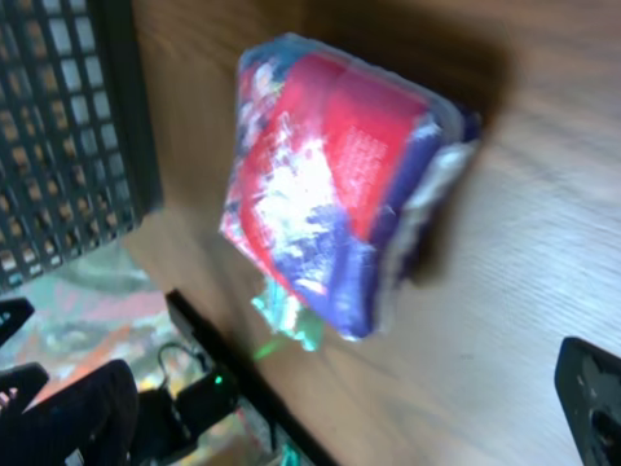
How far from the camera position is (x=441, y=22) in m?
0.187

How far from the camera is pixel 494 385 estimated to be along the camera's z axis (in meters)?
0.240

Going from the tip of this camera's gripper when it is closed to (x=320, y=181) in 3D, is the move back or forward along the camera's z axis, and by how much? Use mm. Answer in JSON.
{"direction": "forward", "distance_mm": 105}

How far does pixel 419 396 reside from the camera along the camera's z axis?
0.300 metres

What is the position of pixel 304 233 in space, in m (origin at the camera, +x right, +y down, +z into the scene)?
(-0.003, 0.000, 0.219)

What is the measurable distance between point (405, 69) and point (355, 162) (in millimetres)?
68

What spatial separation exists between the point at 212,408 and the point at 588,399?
0.539 metres

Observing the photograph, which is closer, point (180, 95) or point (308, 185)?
point (308, 185)

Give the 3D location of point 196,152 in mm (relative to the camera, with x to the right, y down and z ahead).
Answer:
(-119, -85, 445)

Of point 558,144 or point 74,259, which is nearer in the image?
point 558,144

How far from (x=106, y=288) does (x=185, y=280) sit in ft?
1.659

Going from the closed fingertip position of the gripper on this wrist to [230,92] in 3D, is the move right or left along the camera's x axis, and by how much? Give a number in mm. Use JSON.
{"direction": "left", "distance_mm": 70}

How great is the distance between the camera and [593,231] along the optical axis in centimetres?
16.8

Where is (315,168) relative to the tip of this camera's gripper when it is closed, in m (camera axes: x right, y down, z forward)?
(-0.002, -0.065, 0.104)

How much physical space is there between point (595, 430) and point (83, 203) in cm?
52.8

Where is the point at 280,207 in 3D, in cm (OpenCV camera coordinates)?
(-1.6, -1.3, 22.5)

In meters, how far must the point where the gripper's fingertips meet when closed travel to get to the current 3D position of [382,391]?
0.263

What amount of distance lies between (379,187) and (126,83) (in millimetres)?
400

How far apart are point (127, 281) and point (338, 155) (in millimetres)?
997

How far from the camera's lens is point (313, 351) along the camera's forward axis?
1.323 ft

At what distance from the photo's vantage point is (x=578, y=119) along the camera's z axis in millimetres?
158

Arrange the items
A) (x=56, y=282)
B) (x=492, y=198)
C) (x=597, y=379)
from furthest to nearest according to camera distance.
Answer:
(x=56, y=282) → (x=492, y=198) → (x=597, y=379)

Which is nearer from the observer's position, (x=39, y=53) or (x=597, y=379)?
(x=597, y=379)

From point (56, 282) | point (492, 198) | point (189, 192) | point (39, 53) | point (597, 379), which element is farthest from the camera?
point (56, 282)

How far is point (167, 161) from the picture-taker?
51.9 cm

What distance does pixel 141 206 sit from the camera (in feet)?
1.827

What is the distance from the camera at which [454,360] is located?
259 mm
